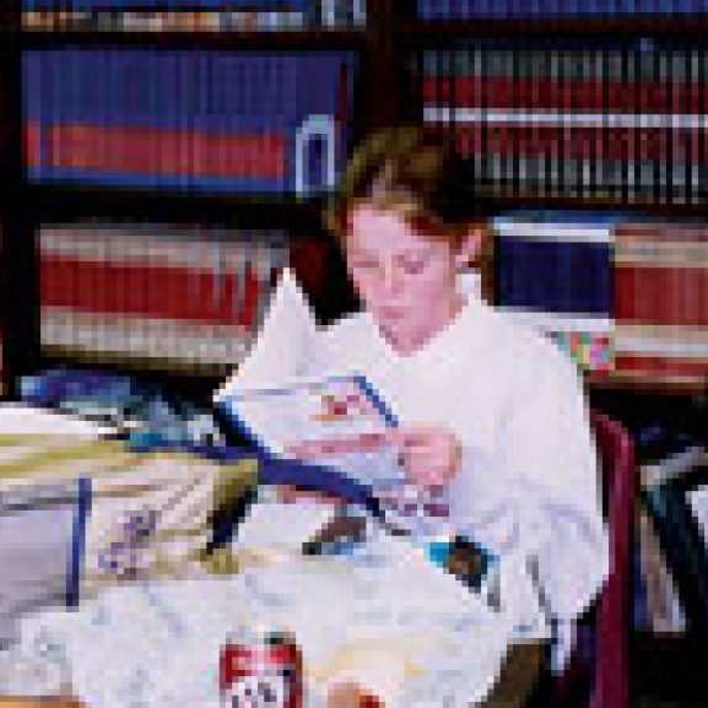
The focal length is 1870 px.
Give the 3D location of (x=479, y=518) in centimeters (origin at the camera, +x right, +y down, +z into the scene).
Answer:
(16, 20, 234)

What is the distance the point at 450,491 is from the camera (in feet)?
7.68

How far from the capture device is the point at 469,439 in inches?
101

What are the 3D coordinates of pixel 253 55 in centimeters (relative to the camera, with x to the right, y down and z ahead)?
(-20, -59, 371)

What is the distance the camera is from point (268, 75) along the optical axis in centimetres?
371

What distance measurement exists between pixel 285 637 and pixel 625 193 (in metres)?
1.97

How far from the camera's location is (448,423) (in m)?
2.58

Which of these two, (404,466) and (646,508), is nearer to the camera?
(404,466)

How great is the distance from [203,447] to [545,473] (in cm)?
46

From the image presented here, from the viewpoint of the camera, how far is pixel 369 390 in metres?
2.21

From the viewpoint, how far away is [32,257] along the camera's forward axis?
4.06m

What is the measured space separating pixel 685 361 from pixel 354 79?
84cm

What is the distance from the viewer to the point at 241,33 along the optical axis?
368 cm

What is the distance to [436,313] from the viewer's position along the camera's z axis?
2629mm

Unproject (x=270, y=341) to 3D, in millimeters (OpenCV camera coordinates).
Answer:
(-112, -17, 2519)

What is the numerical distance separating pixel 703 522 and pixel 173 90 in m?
1.37

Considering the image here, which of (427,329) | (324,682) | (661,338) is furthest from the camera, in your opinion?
(661,338)

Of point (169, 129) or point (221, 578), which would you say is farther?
point (169, 129)

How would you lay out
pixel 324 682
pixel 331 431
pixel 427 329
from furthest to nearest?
pixel 427 329, pixel 331 431, pixel 324 682

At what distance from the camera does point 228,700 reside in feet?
5.37

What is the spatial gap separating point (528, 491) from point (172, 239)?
1.70 m

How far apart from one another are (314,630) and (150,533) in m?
0.25
